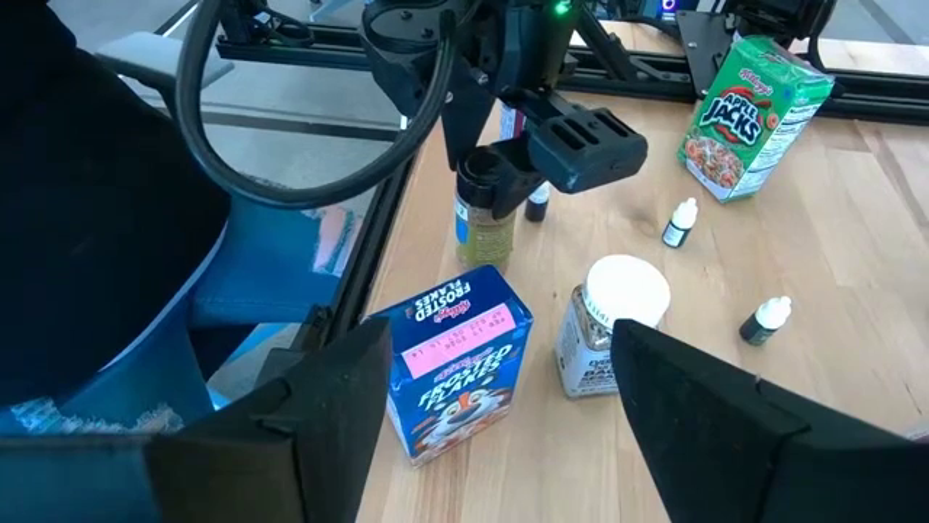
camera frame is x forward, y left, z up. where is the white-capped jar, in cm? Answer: (25.3, -8.8, -1.7)
